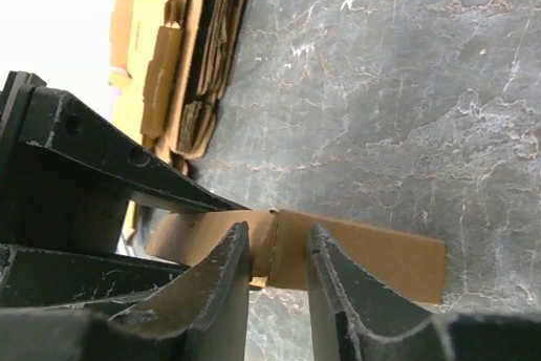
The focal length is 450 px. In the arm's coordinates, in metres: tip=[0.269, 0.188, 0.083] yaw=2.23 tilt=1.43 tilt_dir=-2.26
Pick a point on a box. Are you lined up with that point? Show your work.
Box: at (404, 257)
Spot straight below the gripper: (287, 233)
Error right in the image ≈ 0.003 m
Error up in the image ≈ -0.002 m
Image right, in the arm's axes = (cos(yaw), sin(yaw)) = (cos(2.23), sin(2.23)) = (-0.612, 0.790)
Image up, in the arm's axes = (-sin(yaw), cos(yaw)) = (-0.790, -0.612)
Move = error right × image right + error up × image up = 0.003 × (-0.612, 0.790) + (-0.002) × (-0.790, -0.612) = (0.000, 0.004) m
New position = tip + move = (0.269, 0.188) + (0.000, 0.004) = (0.269, 0.192) m
Length of the move = √(0.000² + 0.004²) = 0.004 m
Lined up (within 0.02 m)? 0.004 < 0.02, so yes
